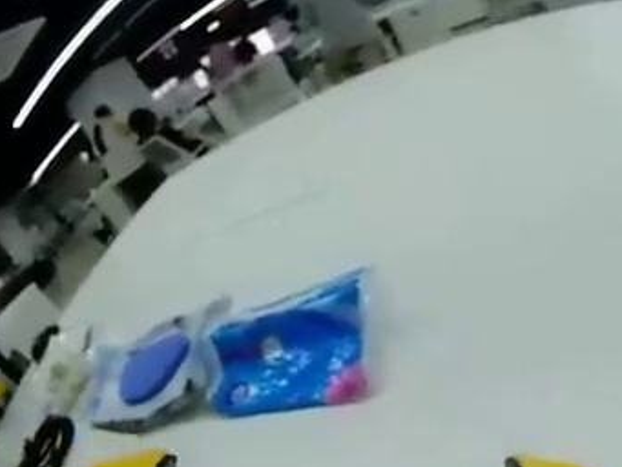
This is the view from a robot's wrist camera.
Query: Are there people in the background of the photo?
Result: Yes, some people can be seen in the background.
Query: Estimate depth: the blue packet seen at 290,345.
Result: About 10.5 inches
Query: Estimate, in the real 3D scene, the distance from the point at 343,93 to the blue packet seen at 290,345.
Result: About 28.8 inches
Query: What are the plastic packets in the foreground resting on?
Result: a white table
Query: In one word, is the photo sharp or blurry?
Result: Blurry
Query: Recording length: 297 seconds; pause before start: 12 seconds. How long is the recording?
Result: 297 seconds
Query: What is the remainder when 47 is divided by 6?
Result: 5
